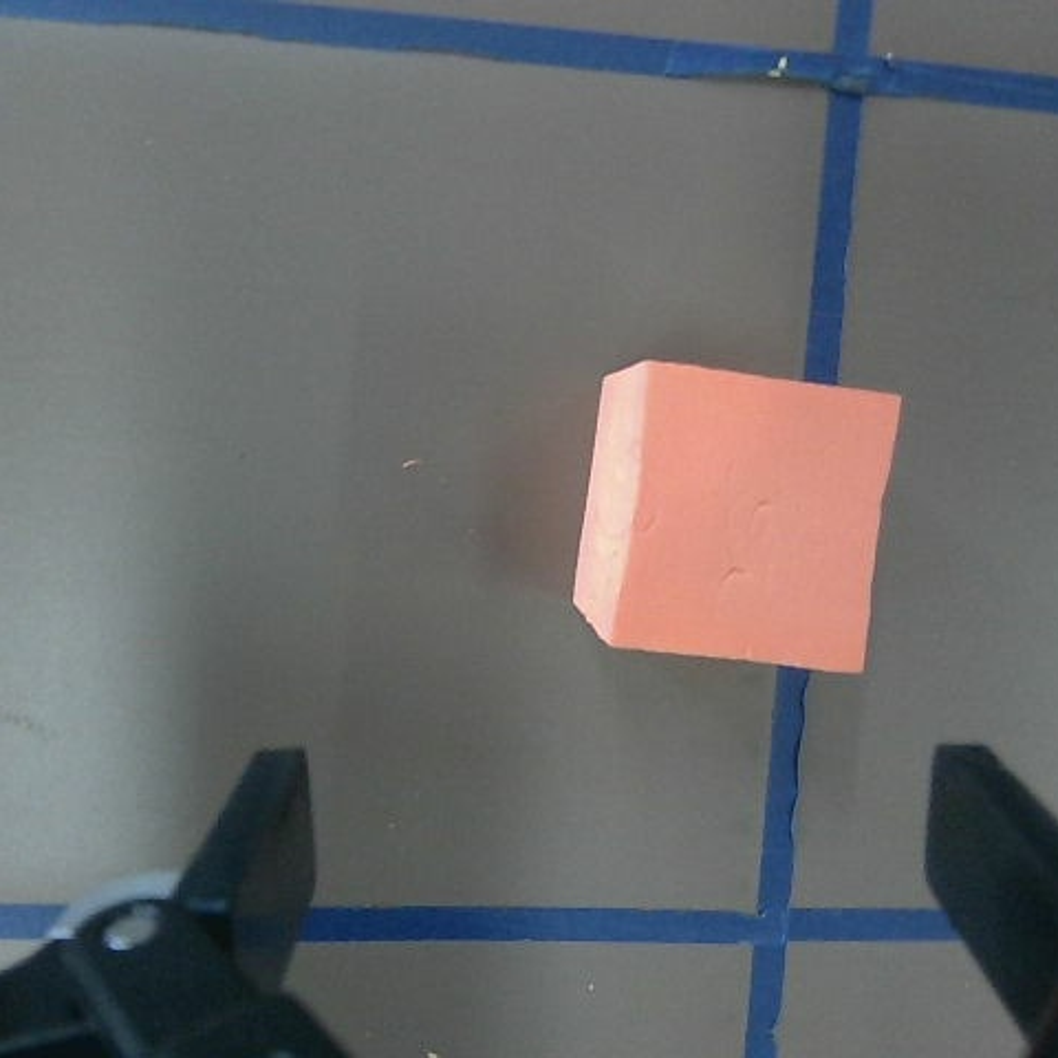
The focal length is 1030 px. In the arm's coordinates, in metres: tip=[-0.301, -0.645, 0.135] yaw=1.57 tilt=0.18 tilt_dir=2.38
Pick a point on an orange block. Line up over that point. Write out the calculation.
Orange block: pixel (737, 486)
Going straight down, the gripper lands at: (539, 631)
Error right in the image ≈ 0.038 m
Error up in the image ≈ 0.042 m
Image right, in the arm's axes = (cos(yaw), sin(yaw)) = (cos(1.57), sin(1.57)) = (0.001, 1.000)
Image up, in the arm's axes = (-sin(yaw), cos(yaw)) = (-1.000, 0.001)
Move = error right * image right + error up * image up = 0.038 * (0.001, 1.000) + 0.042 * (-1.000, 0.001) = (-0.042, 0.038) m
Target = tip + move = (-0.301, -0.645) + (-0.042, 0.038) = (-0.343, -0.607) m
Length of the move = sqrt((-0.042)^2 + 0.038^2) = 0.057 m
Lined up to begin with (within 0.02 m)? 0.057 >= 0.02, so no
